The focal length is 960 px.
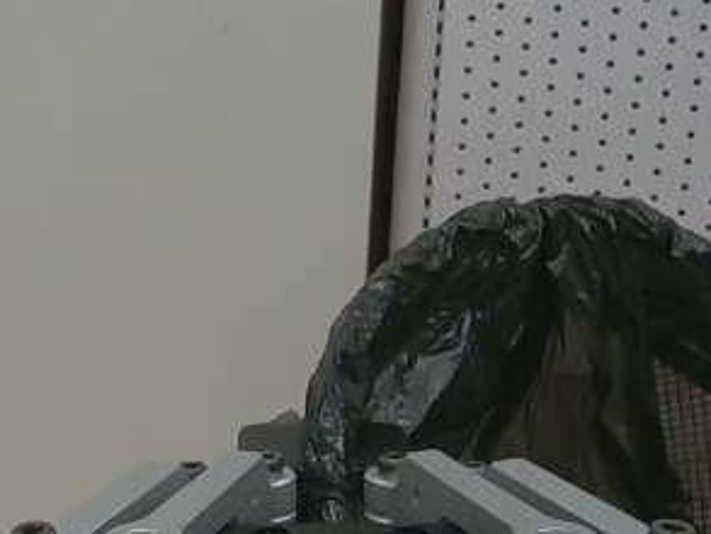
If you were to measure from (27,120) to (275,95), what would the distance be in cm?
17.2

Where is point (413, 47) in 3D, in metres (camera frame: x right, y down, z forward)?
(0.036, -0.140, 0.607)

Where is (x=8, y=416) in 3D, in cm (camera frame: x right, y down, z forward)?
(-25.2, 10.8, 67.7)

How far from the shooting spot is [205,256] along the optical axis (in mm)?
633

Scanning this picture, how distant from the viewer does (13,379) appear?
2.198 feet

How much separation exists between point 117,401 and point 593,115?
37.1cm

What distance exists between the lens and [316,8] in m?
0.591

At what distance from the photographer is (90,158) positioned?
2.061ft

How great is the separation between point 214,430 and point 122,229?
0.153 metres

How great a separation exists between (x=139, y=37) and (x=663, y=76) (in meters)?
0.328

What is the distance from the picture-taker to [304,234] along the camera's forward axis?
622 mm

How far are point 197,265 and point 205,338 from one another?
0.051 meters

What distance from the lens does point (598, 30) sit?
58.4cm

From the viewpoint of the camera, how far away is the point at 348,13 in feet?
1.934

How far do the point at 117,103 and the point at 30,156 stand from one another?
7.4 centimetres

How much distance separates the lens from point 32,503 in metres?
0.690

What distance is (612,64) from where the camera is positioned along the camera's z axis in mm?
589

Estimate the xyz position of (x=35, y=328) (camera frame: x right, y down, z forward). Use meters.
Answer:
(-0.226, 0.044, 0.659)
